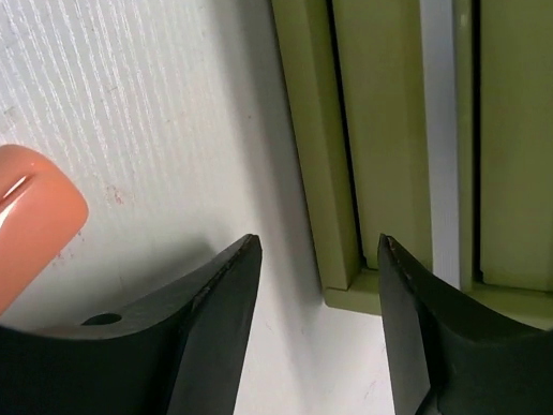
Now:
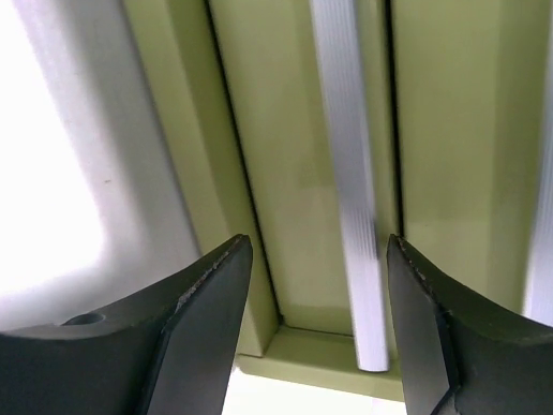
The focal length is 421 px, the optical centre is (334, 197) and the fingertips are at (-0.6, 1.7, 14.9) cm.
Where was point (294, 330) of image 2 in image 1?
[373, 272]
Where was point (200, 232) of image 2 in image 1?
[307, 178]
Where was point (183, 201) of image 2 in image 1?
[295, 151]
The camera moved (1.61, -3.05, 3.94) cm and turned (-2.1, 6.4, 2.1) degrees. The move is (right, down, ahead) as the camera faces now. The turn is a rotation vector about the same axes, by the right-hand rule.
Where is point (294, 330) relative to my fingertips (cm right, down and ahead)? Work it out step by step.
Match in image 1: (373, 272)
Lens distortion: small
With the camera's turn undone = (373, 272) rotated by (2.1, -6.4, -2.1) degrees = (328, 255)
Parallax in y = 255 − 330 = -75 px
Pixels from centre = 255 − 197 = 58 px
Depth = (focal length × move down − pixels from centre × move ahead) ÷ parallax = (421 × (-3.05) − 58 × 3.94) ÷ (-75) = (-1284.05 − 228.52) ÷ (-75) = -1512.57 ÷ (-75) = 20.2 cm
Right of the camera = (x − centre x) × depth ÷ focal length = (294 − 334) × 20.2 ÷ 421 = -1.9 cm
Down from the camera = (y − centre y) × depth ÷ focal length = (330 − 197) × 20.2 ÷ 421 = 6.4 cm
From the fingertips = (right, down, depth) − fingertips = (-1.9, 6.4, 20.2) − (-0.6, 1.7, 14.9) = (-1.3, 4.7, 5.3) cm
If I closed now, would that point be between the fingertips? no
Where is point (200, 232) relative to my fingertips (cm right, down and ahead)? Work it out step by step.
Match in image 1: (307, 178)
Lens distortion: small
With the camera's turn undone = (307, 178) rotated by (2.1, -6.4, -2.1) degrees = (258, 164)
Parallax in y = 164 − 232 = -68 px
Pixels from centre = 164 − 197 = -33 px
Depth = (focal length × move down − pixels from centre × move ahead) ÷ parallax = (421 × (-3.05) − (-33) × 3.94) ÷ (-68) = (-1284.05 − (-130.02)) ÷ (-68) = -1154.03 ÷ (-68) = 17.0 cm
Right of the camera = (x − centre x) × depth ÷ focal length = (200 − 334) × 17.0 ÷ 421 = -5.4 cm
Down from the camera = (y − centre y) × depth ÷ focal length = (232 − 197) × 17.0 ÷ 421 = 1.4 cm
From the fingertips = (right, down, depth) − fingertips = (-5.4, 1.4, 17.0) − (-0.6, 1.7, 14.9) = (-4.8, -0.3, 2.1) cm
If I closed now, would that point be between the fingertips? maybe
